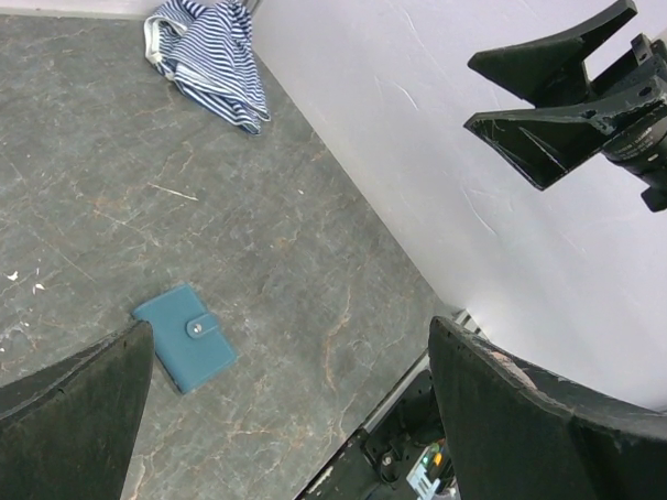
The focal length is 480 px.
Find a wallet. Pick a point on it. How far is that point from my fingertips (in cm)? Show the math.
Where the fingertips would meet: pixel (288, 325), depth ~ 14.9 cm
Wallet: pixel (195, 351), depth ~ 51.0 cm
Ahead = object depth - fingertip depth = 51.0 - 14.9 = 36.1 cm
Right of the fingertips ~ -10.5 cm
Down from the fingertips ~ 7.3 cm
Straight-line distance = sqrt(ahead**2 + right**2 + down**2) = sqrt(36.1**2 + (-10.5)**2 + 7.3**2) = 38.3 cm
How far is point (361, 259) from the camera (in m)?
0.790
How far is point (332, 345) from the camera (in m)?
0.660
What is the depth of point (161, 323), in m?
0.504
